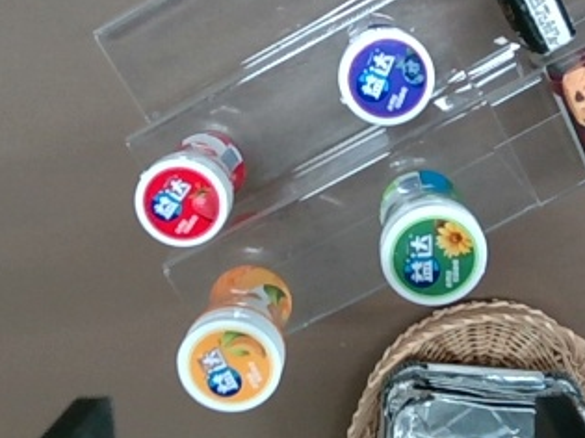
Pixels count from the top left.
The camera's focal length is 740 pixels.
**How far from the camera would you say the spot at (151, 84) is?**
about 58.7 cm

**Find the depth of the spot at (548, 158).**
about 56.2 cm

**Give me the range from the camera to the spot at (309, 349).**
about 64.5 cm

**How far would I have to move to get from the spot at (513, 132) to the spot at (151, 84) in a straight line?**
about 28.6 cm

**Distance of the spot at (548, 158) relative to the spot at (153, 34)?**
about 32.3 cm

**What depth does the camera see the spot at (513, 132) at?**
about 55.8 cm

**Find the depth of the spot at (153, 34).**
about 57.4 cm

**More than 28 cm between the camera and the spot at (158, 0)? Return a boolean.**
true

